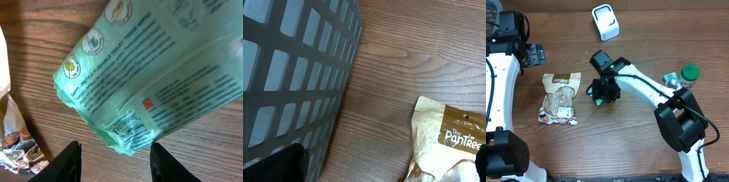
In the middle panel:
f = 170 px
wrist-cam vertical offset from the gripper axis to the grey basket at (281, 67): 0.038 metres up
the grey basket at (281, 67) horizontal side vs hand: left
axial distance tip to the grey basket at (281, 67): 0.039 metres
